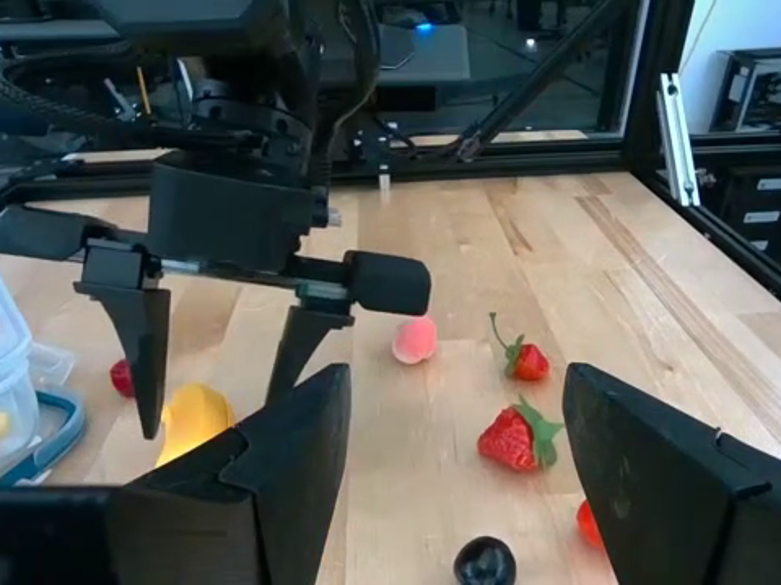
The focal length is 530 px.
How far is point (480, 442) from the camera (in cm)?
28.1
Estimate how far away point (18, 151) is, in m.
2.789
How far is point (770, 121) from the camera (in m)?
2.947
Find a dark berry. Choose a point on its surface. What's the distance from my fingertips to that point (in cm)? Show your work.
Where the fingertips would meet: pixel (462, 390), depth ≈ 11.0 cm
Dark berry: pixel (485, 563), depth ≈ 21.5 cm
Ahead = object depth − fingertip depth = 21.5 − 11.0 = 10.5 cm
Right of the fingertips ≈ 2.0 cm
Down from the fingertips ≈ 9.0 cm
Straight-line distance = √(ahead² + right² + down²) = √(10.5² + 2.0² + 9.0²) = 14.0 cm
